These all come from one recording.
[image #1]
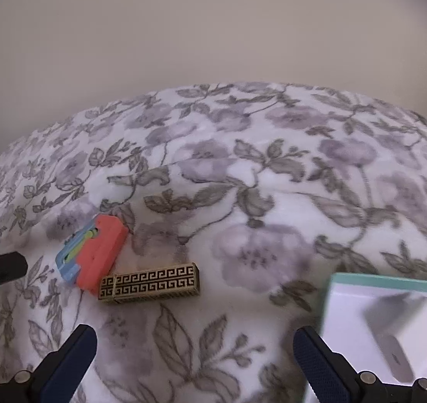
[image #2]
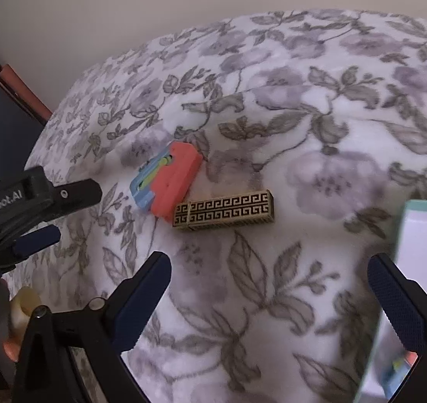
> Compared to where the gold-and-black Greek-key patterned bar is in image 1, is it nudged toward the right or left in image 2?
Right
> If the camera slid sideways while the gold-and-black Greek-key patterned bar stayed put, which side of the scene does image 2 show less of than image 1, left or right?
Right
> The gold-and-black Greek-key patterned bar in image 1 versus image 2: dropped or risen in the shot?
Dropped
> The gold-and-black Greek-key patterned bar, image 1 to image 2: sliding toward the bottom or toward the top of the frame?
Toward the top
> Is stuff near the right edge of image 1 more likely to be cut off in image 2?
Yes
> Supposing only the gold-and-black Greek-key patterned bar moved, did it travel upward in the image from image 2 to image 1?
No
